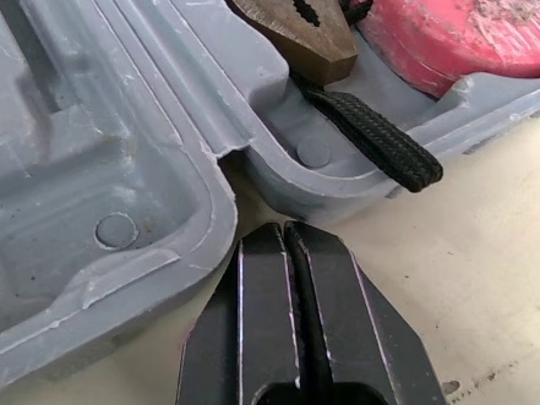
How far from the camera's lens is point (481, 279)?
0.378ft

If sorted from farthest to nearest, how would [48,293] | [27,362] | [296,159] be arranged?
[296,159] > [48,293] > [27,362]

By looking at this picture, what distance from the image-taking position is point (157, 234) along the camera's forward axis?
9.5 cm

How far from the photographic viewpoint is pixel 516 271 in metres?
0.12

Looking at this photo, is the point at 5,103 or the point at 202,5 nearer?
the point at 5,103

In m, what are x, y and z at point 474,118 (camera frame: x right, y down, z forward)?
(0.046, -0.019, 0.111)

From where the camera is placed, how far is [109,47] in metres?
0.10

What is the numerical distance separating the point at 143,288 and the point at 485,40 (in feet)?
0.34

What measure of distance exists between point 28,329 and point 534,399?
10.3 cm

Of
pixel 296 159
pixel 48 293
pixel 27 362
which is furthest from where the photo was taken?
pixel 296 159

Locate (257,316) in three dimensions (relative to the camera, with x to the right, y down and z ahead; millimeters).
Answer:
(-2, 17, 69)

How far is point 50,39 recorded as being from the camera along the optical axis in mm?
102

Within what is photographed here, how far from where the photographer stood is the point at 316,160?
10.7 cm

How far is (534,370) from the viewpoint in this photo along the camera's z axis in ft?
0.35

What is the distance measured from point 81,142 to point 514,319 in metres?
0.10

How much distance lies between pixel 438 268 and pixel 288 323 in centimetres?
6.0

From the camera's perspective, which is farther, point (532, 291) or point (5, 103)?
point (532, 291)

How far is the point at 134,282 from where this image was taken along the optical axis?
0.07 metres

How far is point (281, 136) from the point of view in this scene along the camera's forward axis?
0.361 ft

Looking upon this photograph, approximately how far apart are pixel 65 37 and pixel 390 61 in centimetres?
8.1

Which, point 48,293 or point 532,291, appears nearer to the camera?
point 48,293

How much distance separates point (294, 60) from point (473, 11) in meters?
0.05

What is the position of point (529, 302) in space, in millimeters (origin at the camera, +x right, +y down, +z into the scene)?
(61, 24, 115)
